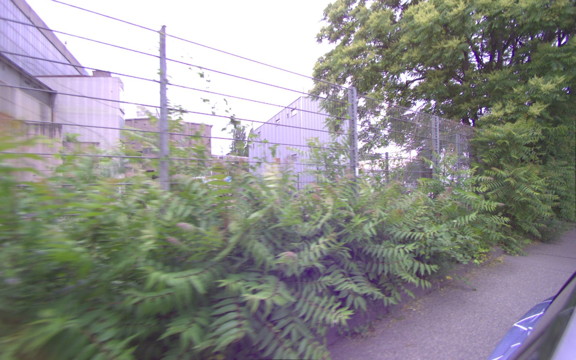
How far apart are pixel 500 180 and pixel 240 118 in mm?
6264

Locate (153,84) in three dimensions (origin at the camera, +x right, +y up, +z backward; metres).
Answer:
(-1.03, 0.70, -2.34)

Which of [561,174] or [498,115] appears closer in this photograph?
[498,115]

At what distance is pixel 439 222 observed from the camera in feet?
18.1

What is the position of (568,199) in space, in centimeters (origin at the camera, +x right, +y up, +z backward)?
(811, -62, -850)

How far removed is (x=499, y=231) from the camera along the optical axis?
21.1 feet

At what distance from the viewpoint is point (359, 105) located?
13.3 feet

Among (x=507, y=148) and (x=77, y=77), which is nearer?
(x=77, y=77)

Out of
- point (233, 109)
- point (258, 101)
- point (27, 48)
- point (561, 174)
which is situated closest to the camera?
point (27, 48)

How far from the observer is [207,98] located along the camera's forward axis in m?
2.71

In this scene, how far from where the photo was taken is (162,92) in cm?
242

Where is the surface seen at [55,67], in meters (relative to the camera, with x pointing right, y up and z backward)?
(-1.52, 0.70, -1.97)

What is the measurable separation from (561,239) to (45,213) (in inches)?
400

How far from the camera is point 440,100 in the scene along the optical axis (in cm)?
912

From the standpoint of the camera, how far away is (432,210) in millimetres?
5050

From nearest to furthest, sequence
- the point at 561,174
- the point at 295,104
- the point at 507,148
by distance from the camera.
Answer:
1. the point at 295,104
2. the point at 507,148
3. the point at 561,174

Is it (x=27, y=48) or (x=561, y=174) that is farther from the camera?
(x=561, y=174)

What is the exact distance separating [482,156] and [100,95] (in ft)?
24.5

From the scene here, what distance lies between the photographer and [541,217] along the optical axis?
23.8 ft

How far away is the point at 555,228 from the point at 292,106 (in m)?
7.96

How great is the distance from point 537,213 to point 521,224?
0.66 meters

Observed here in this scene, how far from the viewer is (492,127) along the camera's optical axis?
6.76 meters

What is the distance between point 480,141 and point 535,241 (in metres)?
2.77
